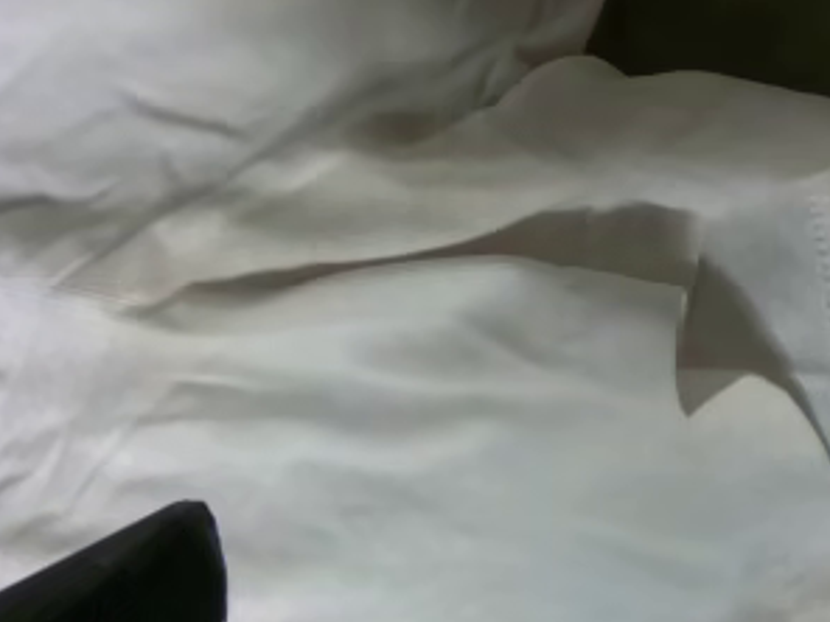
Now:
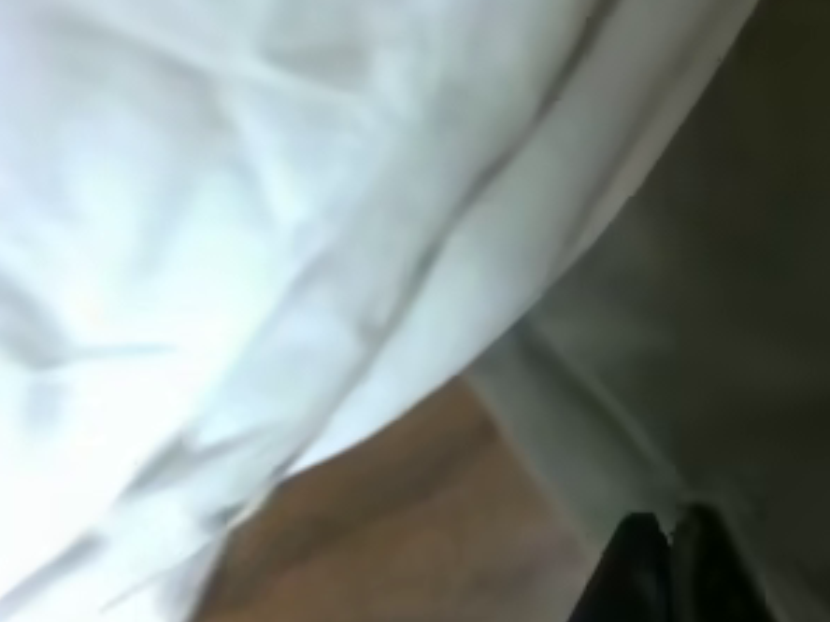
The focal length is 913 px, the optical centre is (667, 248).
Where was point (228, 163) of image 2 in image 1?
out of view
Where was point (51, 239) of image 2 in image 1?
out of view
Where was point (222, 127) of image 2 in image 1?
out of view
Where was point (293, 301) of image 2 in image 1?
out of view
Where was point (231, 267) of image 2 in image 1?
out of view
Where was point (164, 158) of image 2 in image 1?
out of view
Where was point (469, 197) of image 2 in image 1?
out of view
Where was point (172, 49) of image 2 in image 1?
out of view
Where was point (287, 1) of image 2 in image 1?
out of view
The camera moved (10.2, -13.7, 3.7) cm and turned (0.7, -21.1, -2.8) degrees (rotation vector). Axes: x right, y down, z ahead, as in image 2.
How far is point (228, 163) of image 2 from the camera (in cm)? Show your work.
In image 1: out of view, so can't triangulate
Estimated depth ≈ 12.2 cm
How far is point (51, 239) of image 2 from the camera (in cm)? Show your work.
In image 1: out of view, so can't triangulate
Estimated depth ≈ 12.7 cm
